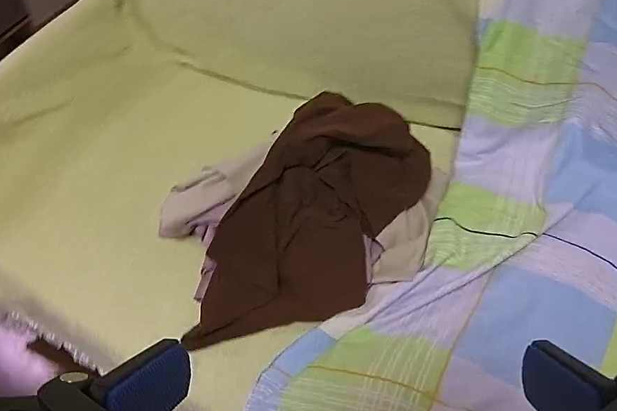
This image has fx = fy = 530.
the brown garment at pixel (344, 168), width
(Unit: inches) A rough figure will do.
Approximately 7 in
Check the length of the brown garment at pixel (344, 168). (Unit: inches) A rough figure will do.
Approximately 13 in
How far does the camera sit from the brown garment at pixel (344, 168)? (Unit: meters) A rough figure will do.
Approximately 0.63 m
